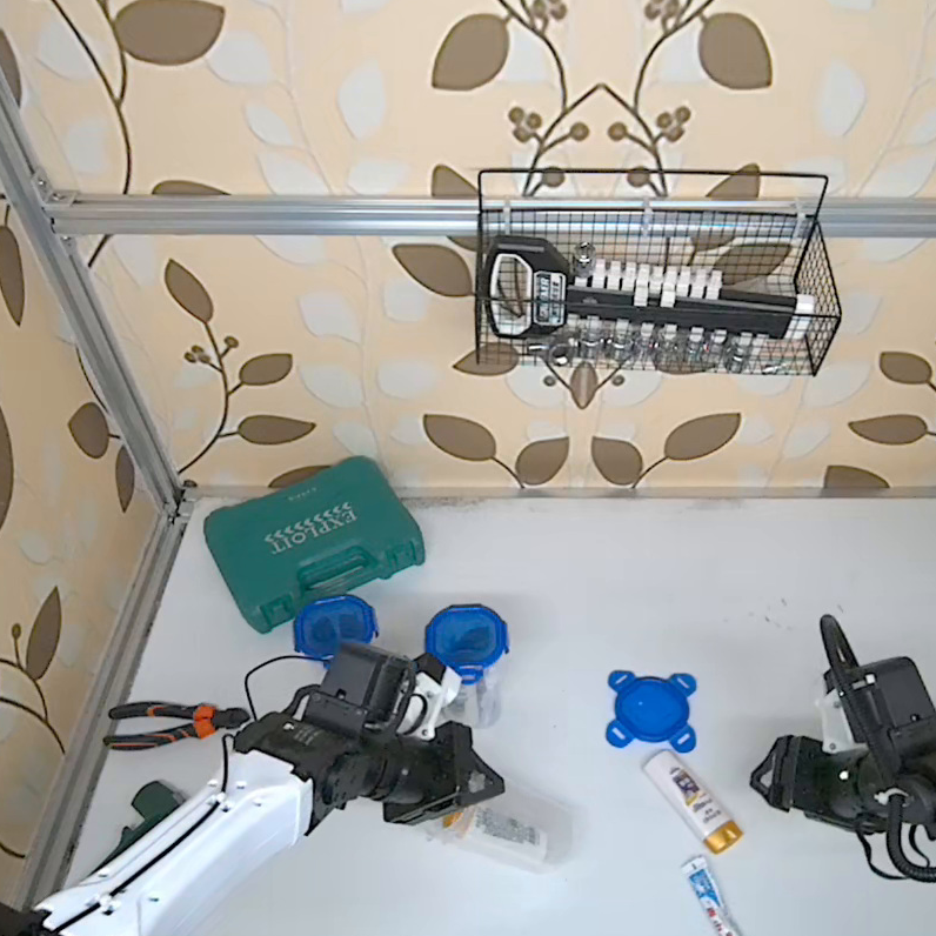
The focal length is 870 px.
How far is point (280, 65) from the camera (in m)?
0.844
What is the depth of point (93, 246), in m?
0.996
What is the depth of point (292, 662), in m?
0.789
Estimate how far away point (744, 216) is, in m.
0.923
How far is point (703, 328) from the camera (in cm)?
88.1
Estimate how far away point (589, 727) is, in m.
0.992
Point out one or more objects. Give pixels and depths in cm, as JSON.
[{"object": "toothpaste tube", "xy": [704, 887], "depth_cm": 87.3}, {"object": "black socket wrench set", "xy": [576, 298], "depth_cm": 85.8}, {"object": "green plastic tool case", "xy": [336, 534], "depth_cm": 112.5}, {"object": "aluminium frame", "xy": [61, 221], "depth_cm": 94.4}, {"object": "orange black side cutters", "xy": [201, 720], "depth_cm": 99.4}]
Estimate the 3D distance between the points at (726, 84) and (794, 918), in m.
0.829
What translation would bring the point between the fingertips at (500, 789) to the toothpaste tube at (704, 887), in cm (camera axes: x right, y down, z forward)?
20.5, 11.0, 4.8
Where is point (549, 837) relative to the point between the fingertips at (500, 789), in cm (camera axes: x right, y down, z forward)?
4.9, 6.7, 6.9
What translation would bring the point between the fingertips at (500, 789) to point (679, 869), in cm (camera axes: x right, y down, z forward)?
18.2, 9.8, 6.6
